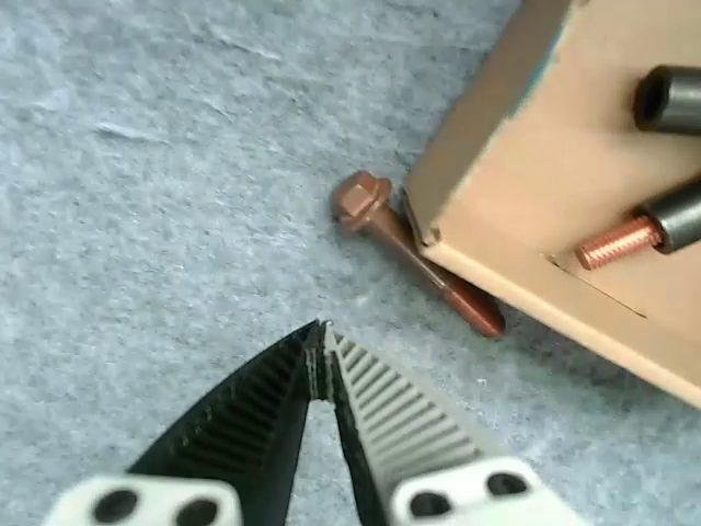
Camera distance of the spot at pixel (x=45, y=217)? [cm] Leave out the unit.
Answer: 16.0
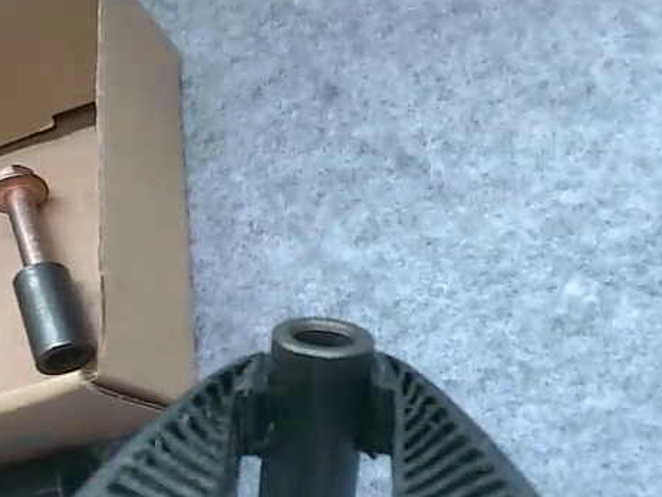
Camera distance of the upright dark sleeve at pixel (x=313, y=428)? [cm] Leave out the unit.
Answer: 11.4
